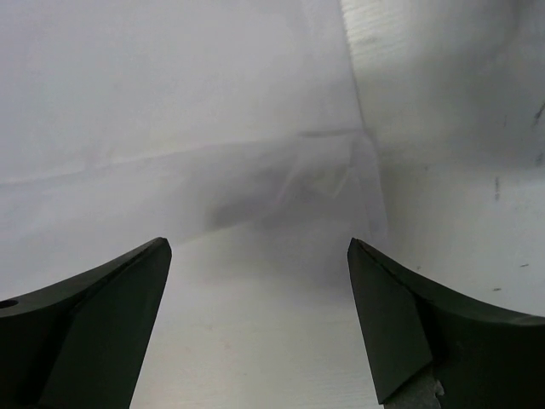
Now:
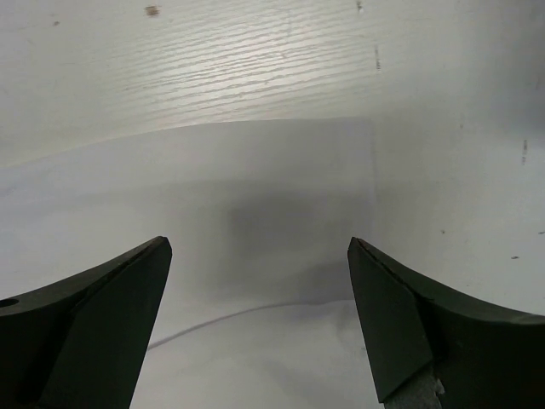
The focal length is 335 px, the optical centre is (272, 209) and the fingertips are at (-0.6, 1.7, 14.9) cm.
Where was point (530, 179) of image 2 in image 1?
[506, 215]
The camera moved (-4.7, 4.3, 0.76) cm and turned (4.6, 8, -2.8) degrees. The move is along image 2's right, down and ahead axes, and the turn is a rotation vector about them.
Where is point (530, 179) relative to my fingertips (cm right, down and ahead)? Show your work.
Same point in image 1: (506, 215)
Lens distortion: small
Without the rotation = (506, 215) rotated by (-4.6, -8, 2.8) degrees = (442, 250)
Parallax in x = 442 - 530 = -88 px
Pixels from centre = 442 - 272 = 170 px
Depth = (focal length · move right - pixels from centre · move ahead) / parallax = (335 · (-4.7) - 170 · 0.76) / (-88) = (-1574.5 - 129.2) / (-88) = -1703.7 / (-88) = 19.4 cm
Right of the camera ≈ 15.2 cm
Down from the camera ≈ -1.8 cm
Offset = (right, down, depth) - fingertips = (15.2, -1.8, 19.4) - (-0.6, 1.7, 14.9) = (15.8, -3.5, 4.5) cm
Would the fingertips close on that exact spot? no
